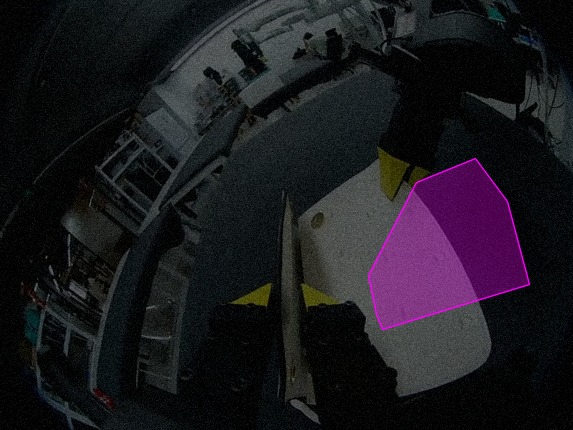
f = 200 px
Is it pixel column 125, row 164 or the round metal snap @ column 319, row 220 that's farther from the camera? pixel column 125, row 164
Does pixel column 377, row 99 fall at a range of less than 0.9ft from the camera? no
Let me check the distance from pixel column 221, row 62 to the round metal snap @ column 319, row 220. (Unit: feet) 18.2
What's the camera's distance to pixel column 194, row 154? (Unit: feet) 5.6
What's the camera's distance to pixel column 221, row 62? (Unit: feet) 12.4
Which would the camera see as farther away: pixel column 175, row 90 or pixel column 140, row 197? pixel column 175, row 90
